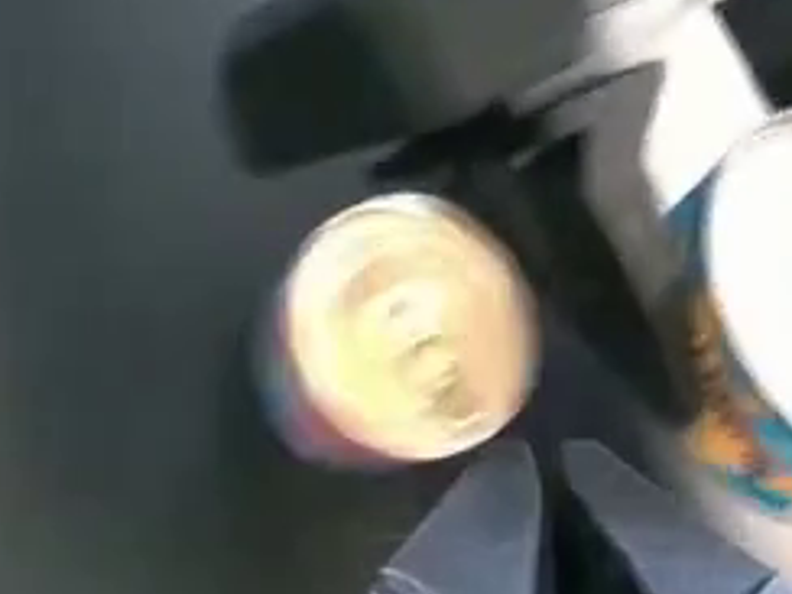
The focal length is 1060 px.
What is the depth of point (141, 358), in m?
0.341
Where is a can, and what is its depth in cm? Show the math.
Location: (397, 335)
Opposite edges: (397, 196), (397, 462)
Apparent size = 462 - 196 = 266 px
Real size ≈ 9.0 cm
Distance = focal length × real size / apparent size = 1060 × 9.0 / 266 = 35.9 cm
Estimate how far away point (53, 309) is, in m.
0.332
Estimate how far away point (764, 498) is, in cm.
21.9
